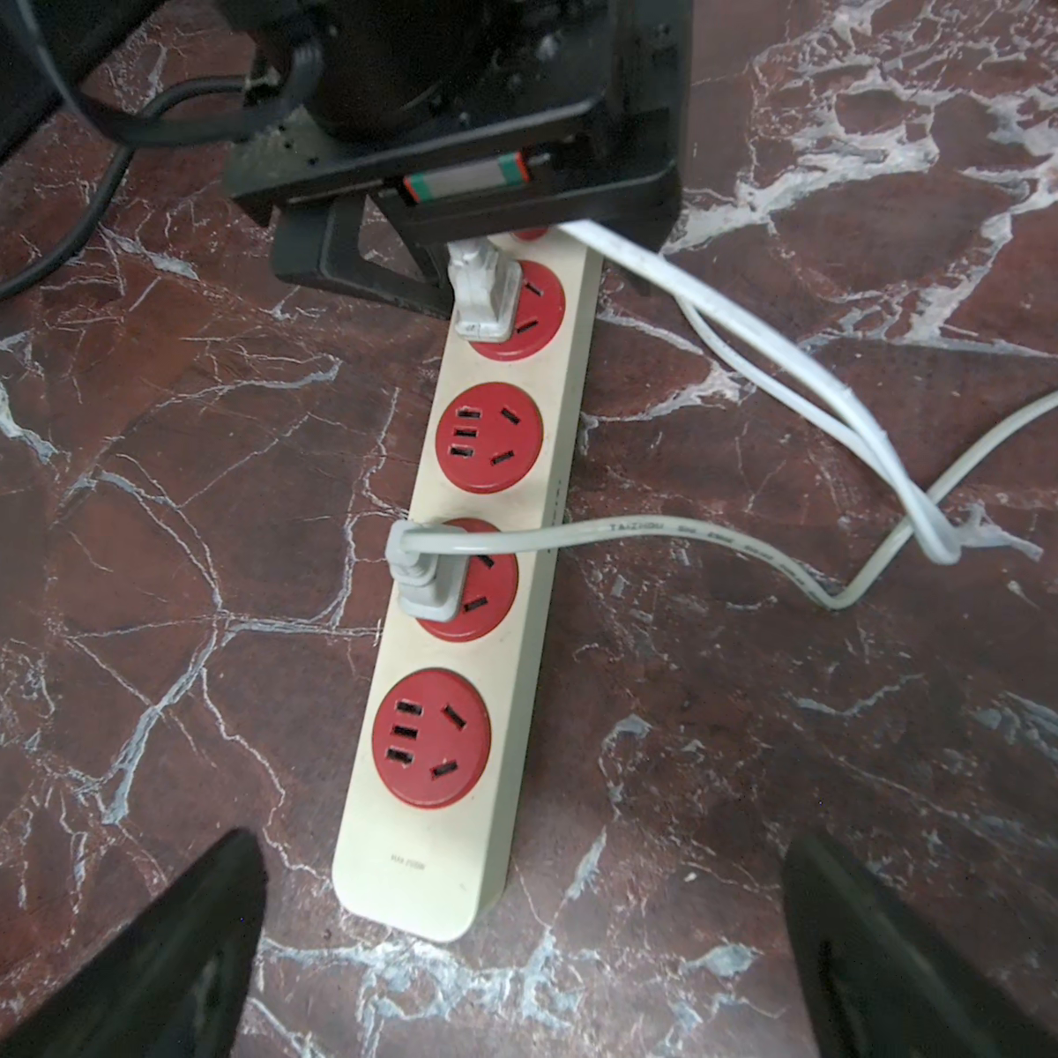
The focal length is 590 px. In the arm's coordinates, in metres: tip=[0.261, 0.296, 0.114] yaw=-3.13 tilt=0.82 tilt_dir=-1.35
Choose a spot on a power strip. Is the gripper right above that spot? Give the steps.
Power strip: at (424, 881)
Where the gripper would land: (599, 805)
Offset right in the picture: about -0.046 m
Offset up in the picture: about -0.017 m
Picture right, in the arm's axes = (cos(yaw), sin(yaw)) = (cos(-3.13), sin(-3.13)) = (-1.000, -0.012)
Picture up, in the arm's axes = (-sin(yaw), cos(yaw)) = (0.012, -1.000)
Move = offset right * picture right + offset up * picture up = -0.046 * (-1.000, -0.012) + (-0.017) * (0.012, -1.000) = (0.046, 0.018) m
Goal = tip + move = (0.261, 0.296) + (0.046, 0.018) = (0.307, 0.314) m
Distance to move = sqrt(0.046^2 + 0.018^2) = 0.049 m
Lined up (within 0.02 m)? 0.049 >= 0.02, so no
